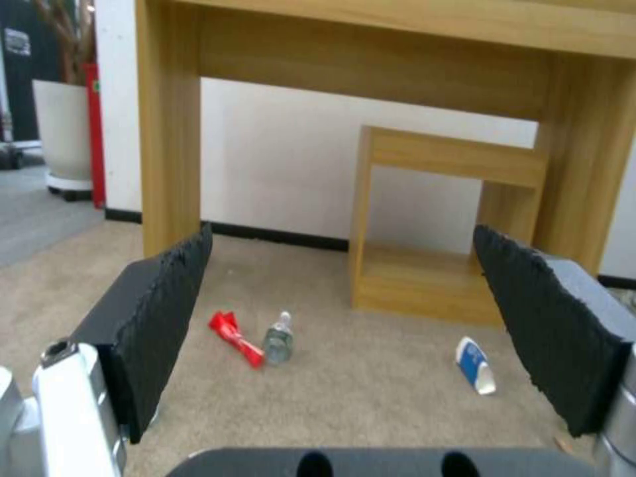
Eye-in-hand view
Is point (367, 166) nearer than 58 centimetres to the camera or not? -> Nope
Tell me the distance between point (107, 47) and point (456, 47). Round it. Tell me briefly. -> My estimate is 150 centimetres.
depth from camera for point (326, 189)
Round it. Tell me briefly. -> It's about 153 centimetres away.
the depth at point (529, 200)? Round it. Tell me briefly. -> About 106 centimetres from the camera.
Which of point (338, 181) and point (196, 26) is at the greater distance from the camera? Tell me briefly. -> Point (338, 181), it's more distant.
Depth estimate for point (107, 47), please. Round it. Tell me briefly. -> 145 centimetres from the camera.
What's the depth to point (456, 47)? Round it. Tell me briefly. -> 113 centimetres or so.
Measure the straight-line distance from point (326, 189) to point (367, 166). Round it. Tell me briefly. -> That's roughly 50 centimetres.
